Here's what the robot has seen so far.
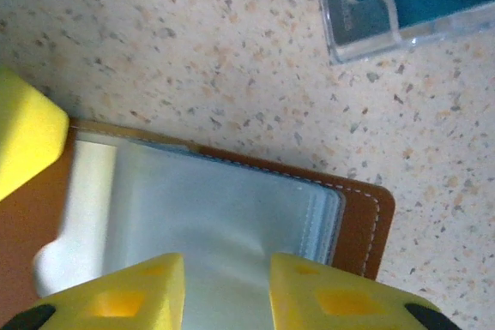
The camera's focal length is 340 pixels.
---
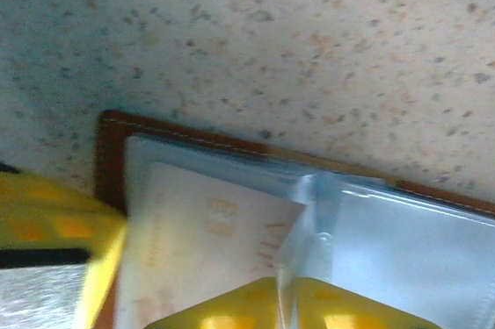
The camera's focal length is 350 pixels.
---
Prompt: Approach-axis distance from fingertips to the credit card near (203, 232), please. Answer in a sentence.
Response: It's 0.8 in.

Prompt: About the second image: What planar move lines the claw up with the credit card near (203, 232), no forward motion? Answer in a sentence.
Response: It needs 1.1 in to the left and 0.2 in up.

